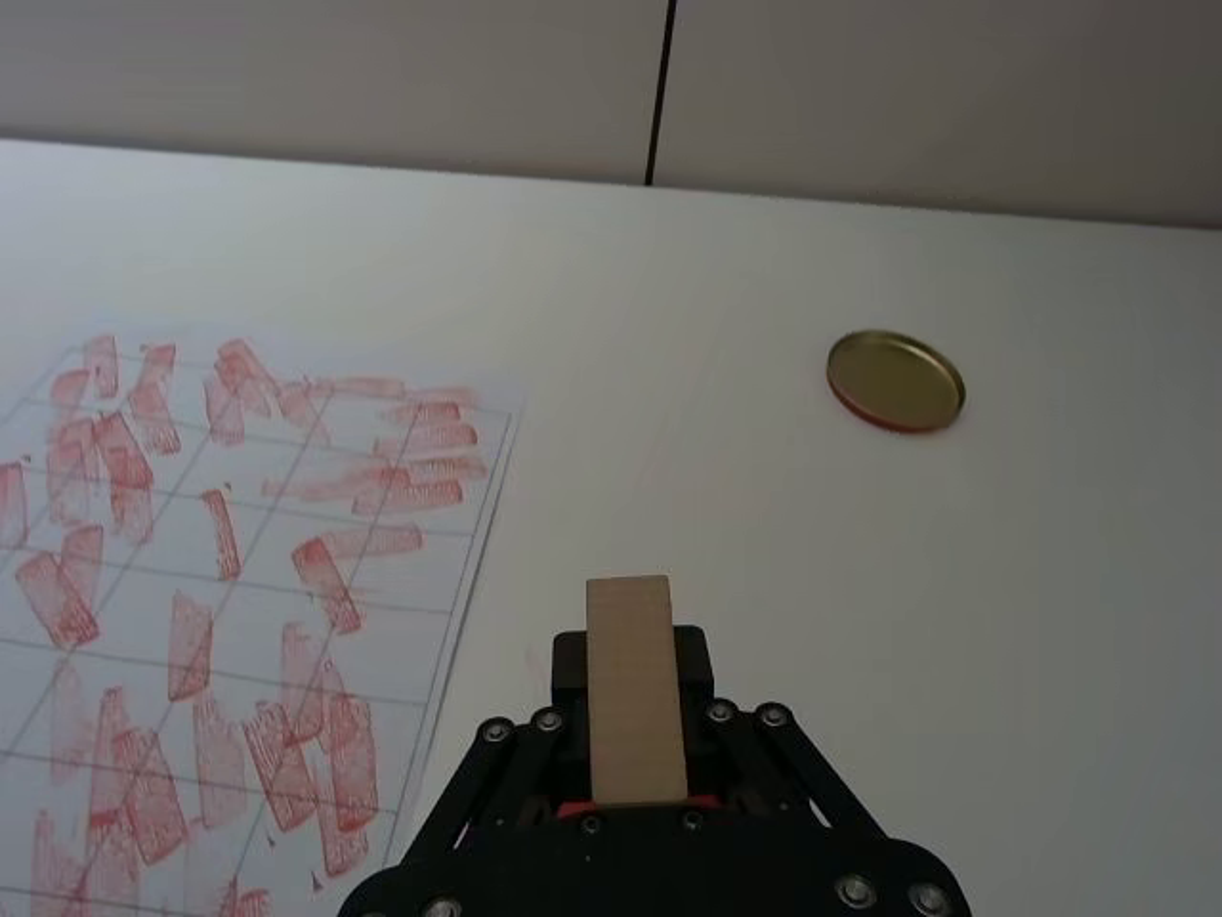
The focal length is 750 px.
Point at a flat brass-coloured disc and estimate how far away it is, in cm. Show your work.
Location: (896, 379)
Edge pixels: (830, 349), (959, 413)
Size in the image = sqrt((959 - 830)^2 + (413 - 349)^2) = 144 px
Real size: about 6.5 cm
Distance from the camera = focal length * real size / size in the image = 750 * 6.5 / 144 = 33.9 cm
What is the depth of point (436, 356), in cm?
34.1
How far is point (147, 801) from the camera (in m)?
0.214
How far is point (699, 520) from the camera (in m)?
0.295
